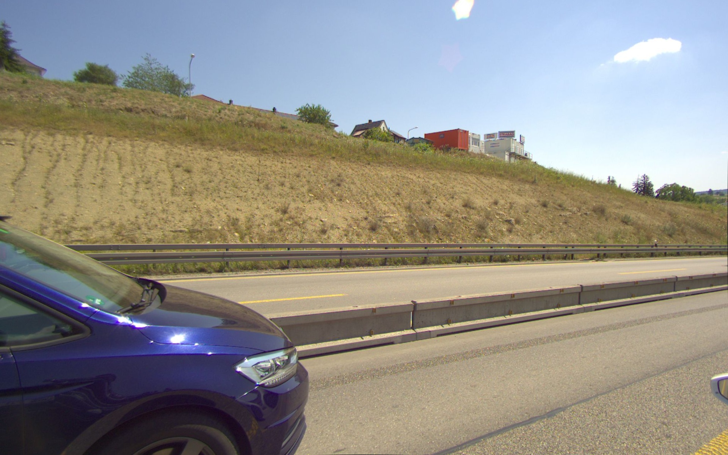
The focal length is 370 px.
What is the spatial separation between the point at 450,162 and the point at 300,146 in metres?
14.9

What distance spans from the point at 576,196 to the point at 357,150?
24.4 metres

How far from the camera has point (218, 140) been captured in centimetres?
2270

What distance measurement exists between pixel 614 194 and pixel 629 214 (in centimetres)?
591

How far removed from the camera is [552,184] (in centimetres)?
3890

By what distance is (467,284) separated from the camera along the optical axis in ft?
32.4

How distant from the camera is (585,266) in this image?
624 inches

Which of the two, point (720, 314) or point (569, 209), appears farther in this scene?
point (569, 209)

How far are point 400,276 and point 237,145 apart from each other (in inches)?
630

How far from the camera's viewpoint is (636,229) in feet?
115

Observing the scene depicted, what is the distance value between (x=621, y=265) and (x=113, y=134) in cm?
2558

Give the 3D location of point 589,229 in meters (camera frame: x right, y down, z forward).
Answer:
(18.58, -0.01, 31.12)

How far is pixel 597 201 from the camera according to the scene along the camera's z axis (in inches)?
1472

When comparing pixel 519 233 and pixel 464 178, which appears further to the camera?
pixel 464 178

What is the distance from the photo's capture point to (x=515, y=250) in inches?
720

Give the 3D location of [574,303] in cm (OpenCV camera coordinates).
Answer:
(395, 133, 711)

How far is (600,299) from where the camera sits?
753 cm

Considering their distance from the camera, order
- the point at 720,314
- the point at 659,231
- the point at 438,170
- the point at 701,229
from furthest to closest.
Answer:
the point at 701,229 → the point at 659,231 → the point at 438,170 → the point at 720,314

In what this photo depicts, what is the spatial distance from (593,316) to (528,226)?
22.4 meters

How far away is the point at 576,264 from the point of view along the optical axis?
54.0ft

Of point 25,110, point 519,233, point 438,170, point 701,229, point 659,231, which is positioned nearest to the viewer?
point 25,110

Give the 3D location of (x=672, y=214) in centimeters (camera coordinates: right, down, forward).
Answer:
(3755, -182, 4578)

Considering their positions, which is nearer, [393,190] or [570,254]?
[570,254]
